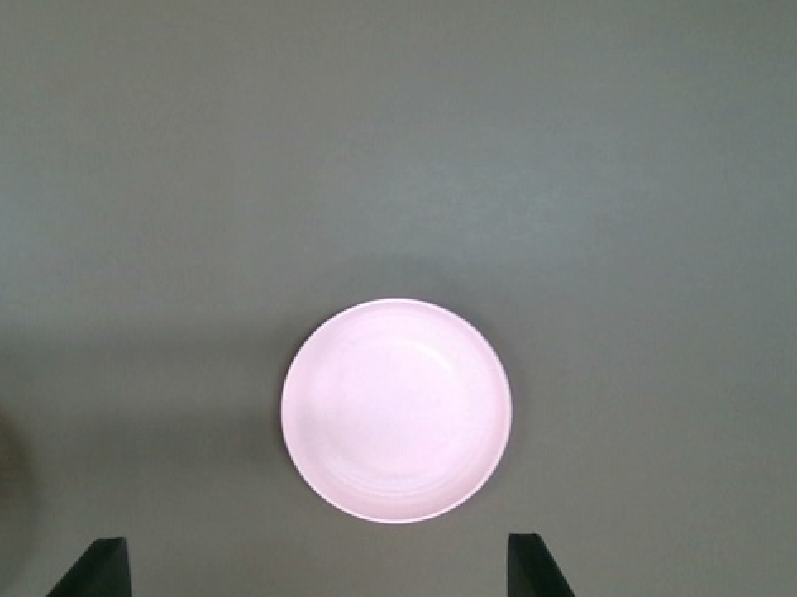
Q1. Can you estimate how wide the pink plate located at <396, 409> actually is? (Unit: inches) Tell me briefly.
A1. 7.8 inches, roughly.

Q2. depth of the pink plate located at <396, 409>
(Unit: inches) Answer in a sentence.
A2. I'd say 22.3 inches.

